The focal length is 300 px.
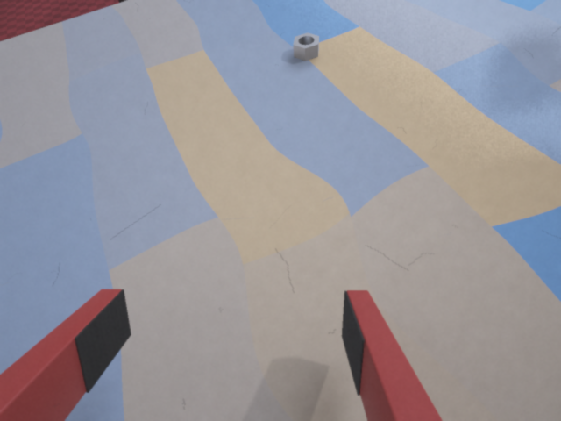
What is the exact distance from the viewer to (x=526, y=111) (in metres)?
0.186

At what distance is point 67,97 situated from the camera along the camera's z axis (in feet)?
0.790

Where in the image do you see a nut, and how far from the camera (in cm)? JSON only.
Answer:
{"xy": [306, 50], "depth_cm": 22.9}

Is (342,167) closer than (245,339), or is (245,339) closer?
(245,339)

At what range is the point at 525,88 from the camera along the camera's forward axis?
0.197 meters

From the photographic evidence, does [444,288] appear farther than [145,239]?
No

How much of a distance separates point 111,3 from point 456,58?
2495 millimetres

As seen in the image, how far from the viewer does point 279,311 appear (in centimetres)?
13.6

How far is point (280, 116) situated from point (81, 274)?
0.150 metres

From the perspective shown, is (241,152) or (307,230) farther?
(241,152)

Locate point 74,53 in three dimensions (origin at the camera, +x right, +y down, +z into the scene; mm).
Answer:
(-189, -144, 277)

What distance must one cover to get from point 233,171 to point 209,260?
0.058m

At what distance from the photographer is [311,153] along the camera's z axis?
0.185 metres

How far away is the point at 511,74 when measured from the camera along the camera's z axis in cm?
20.5

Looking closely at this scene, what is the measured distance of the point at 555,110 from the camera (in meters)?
0.184

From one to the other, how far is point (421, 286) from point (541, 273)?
0.053 meters

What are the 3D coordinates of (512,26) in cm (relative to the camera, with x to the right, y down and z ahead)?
(18.0, -14.3, 23.4)

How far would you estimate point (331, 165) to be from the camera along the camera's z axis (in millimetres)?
178
